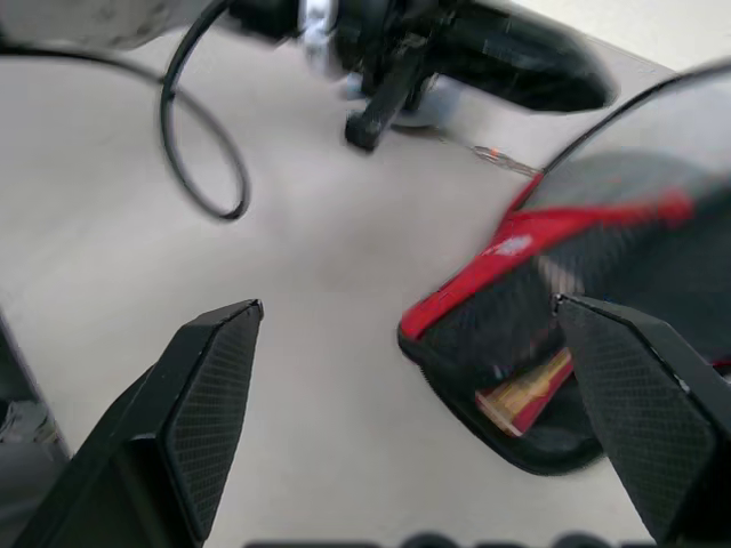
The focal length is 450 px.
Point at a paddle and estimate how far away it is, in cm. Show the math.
Location: (528, 393)
Edges: (490, 418), (566, 378)
Size in the image = √((566 - 490)² + (418 - 378)²) = 86 px
Real size ≈ 4.9 cm
Distance = focal length × real size / size in the image = 450 × 4.9 / 86 = 25.6 cm
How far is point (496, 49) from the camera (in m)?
0.176
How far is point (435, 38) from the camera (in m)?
0.182
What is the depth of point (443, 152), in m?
0.360
